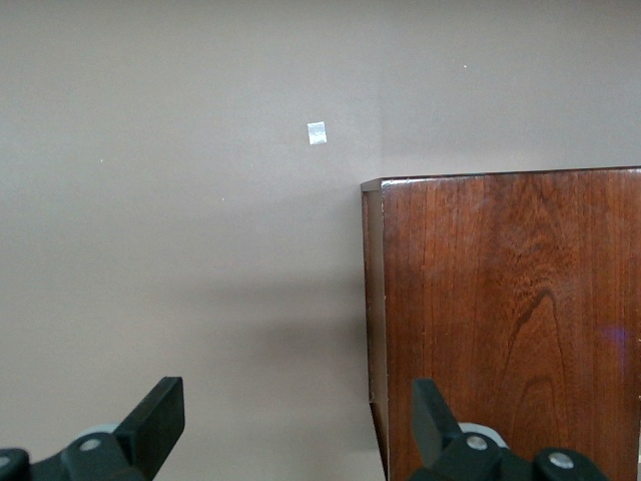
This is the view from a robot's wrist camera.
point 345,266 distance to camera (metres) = 0.581
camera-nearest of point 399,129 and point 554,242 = point 554,242
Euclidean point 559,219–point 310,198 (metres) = 0.319
